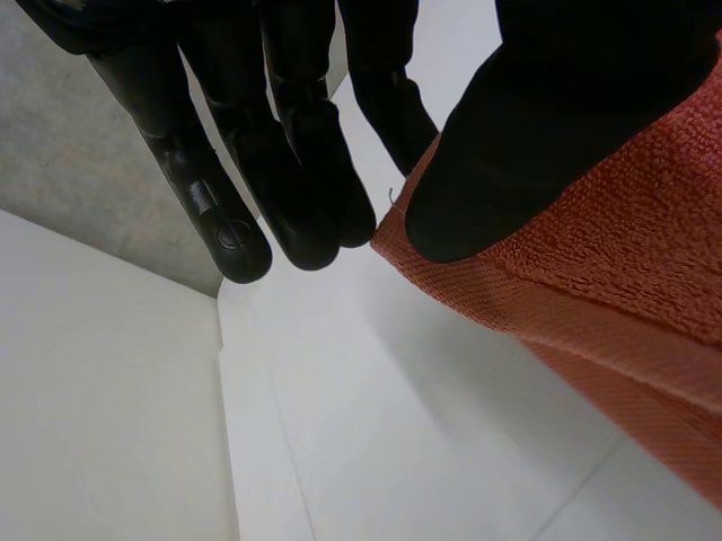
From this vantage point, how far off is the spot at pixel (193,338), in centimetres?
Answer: 51.1 cm from the camera.
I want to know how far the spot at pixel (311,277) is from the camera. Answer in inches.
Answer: Depth: 15.4 in.
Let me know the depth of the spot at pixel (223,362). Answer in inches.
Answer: Close to 19.0 in.
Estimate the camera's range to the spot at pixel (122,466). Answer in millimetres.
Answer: About 310 mm.
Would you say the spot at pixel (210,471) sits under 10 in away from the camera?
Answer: nope
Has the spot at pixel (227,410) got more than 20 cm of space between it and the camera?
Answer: yep
